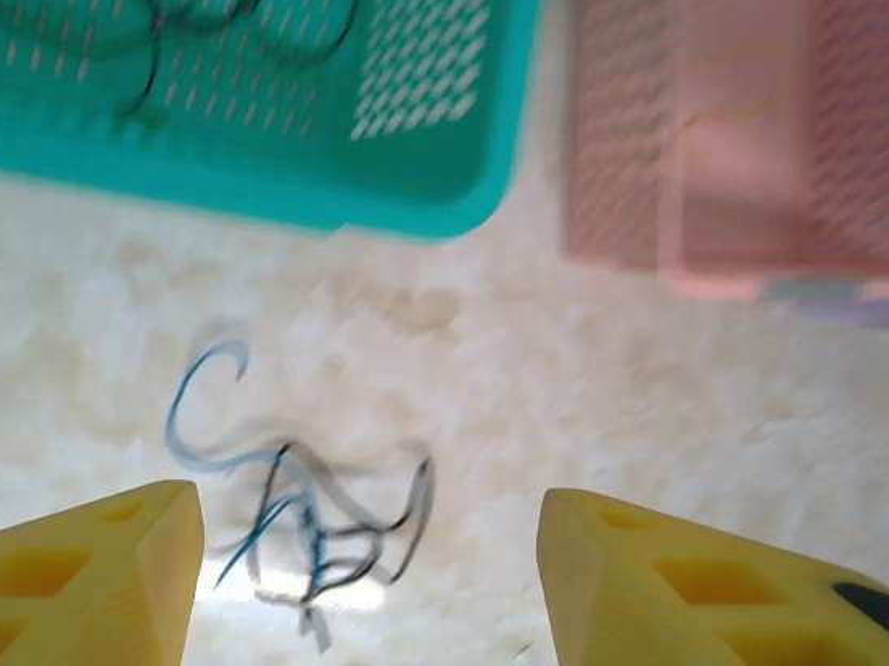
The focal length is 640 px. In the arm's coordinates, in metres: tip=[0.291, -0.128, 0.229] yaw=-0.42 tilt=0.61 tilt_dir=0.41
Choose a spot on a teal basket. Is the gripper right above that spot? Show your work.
Teal basket: pixel (356, 94)
Going straight down, the gripper lands at: (172, 354)
Offset right in the picture ≈ 0.081 m
Offset up in the picture ≈ 0.122 m
Picture right, in the arm's axes = (cos(yaw), sin(yaw)) = (cos(-0.42), sin(-0.42)) = (0.913, -0.408)
Picture up, in the arm's axes = (-sin(yaw), cos(yaw)) = (0.408, 0.913)
Move = offset right · picture right + offset up · picture up = 0.081 · (0.913, -0.408) + 0.122 · (0.408, 0.913) = (0.124, 0.078) m
Target = tip + move = (0.291, -0.128) + (0.124, 0.078) = (0.415, -0.050) m
Length of the move = √(0.124² + 0.078²) = 0.146 m
Lined up (within 0.02 m)? 0.146 ≥ 0.02, so no
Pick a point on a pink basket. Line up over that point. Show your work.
Pink basket: pixel (733, 147)
Going straight down, the gripper lands at: (172, 354)
Offset right in the picture ≈ 0.346 m
Offset up in the picture ≈ 0.120 m
Picture right, in the arm's axes = (cos(yaw), sin(yaw)) = (cos(-0.42), sin(-0.42)) = (0.913, -0.408)
Picture up, in the arm's axes = (-sin(yaw), cos(yaw)) = (0.408, 0.913)
Move = offset right · picture right + offset up · picture up = 0.346 · (0.913, -0.408) + 0.120 · (0.408, 0.913) = (0.365, -0.032) m
Target = tip + move = (0.291, -0.128) + (0.365, -0.032) = (0.656, -0.160) m
Length of the move = √(0.365² + (-0.032)²) = 0.366 m
Lined up to begin with (within 0.02 m)? 0.366 ≥ 0.02, so no
